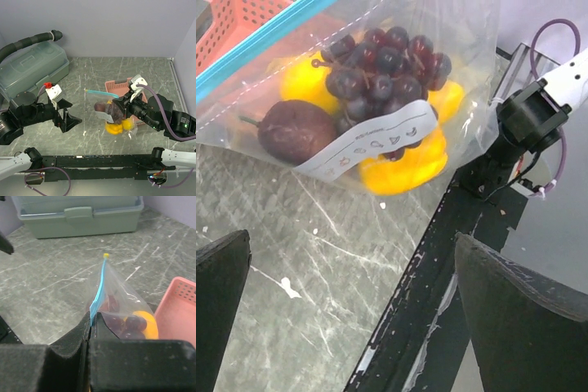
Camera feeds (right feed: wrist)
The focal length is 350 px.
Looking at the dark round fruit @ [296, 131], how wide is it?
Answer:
About 50mm, judging by the image.
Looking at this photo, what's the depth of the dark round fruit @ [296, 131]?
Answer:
Estimated at 280mm.
